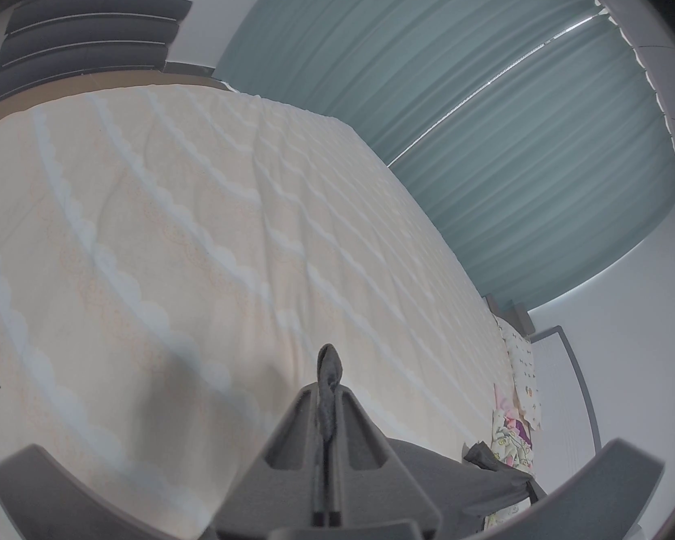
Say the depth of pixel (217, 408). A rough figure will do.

10 cm.

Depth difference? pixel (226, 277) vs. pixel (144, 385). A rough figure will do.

7 cm.

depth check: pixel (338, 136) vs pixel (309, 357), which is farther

Pixel (338, 136).

